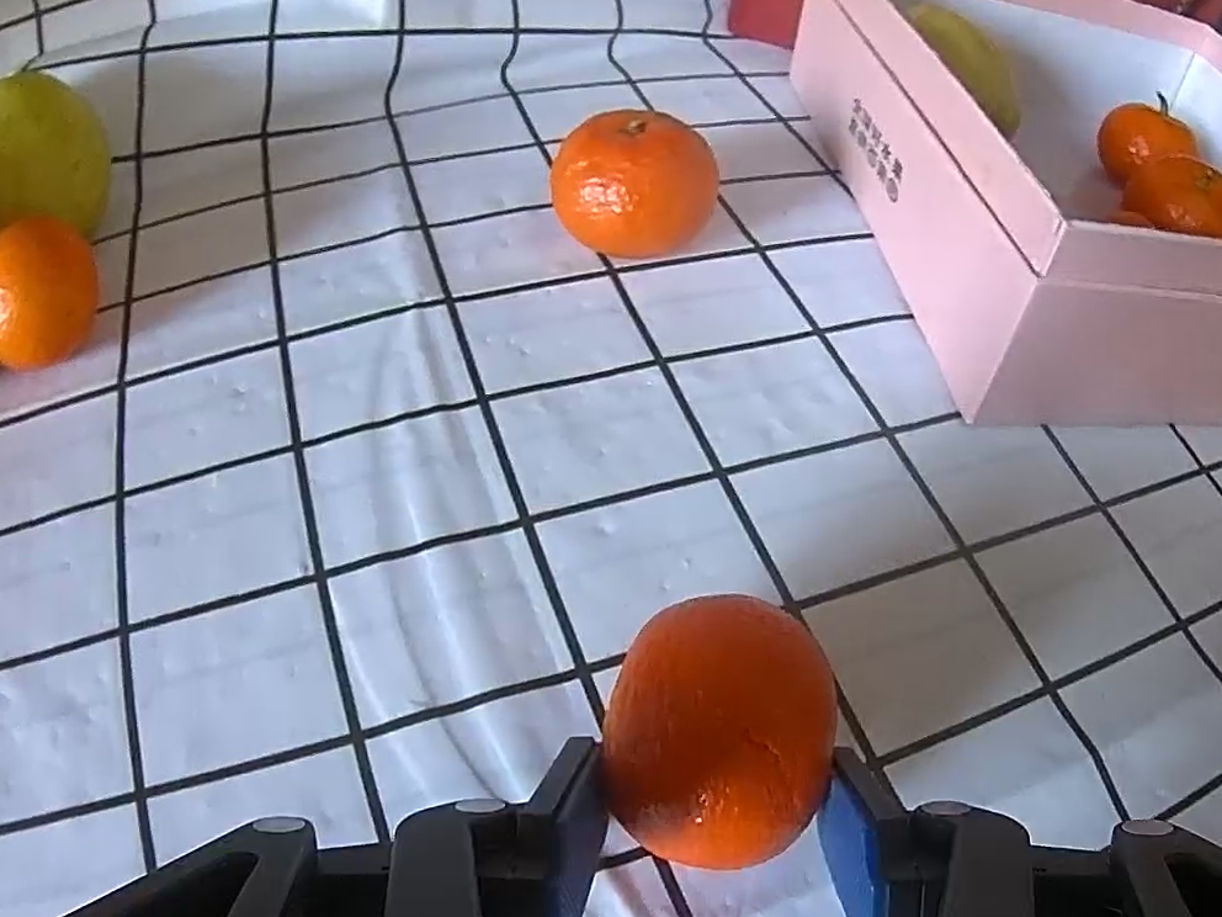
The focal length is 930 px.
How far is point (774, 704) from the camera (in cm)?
13.1
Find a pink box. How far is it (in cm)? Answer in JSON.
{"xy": [1055, 313], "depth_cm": 20.6}
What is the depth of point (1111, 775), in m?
0.184
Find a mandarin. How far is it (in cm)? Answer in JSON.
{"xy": [718, 731], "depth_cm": 12.9}
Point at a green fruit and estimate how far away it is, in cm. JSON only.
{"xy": [979, 63], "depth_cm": 27.1}
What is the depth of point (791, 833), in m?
0.132
